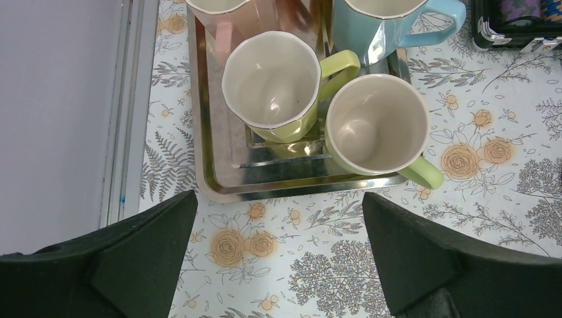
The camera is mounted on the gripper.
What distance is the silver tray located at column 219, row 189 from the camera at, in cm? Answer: I'd estimate 33.8 centimeters.
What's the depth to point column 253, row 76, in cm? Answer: I'd estimate 27.9 centimeters.
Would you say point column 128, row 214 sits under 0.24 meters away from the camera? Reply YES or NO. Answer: NO
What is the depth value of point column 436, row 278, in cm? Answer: Point column 436, row 278 sits about 7.8 centimeters away.
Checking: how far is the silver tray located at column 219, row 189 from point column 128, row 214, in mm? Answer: That's roughly 135 millimeters.
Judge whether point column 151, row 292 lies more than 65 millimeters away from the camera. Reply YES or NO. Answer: YES
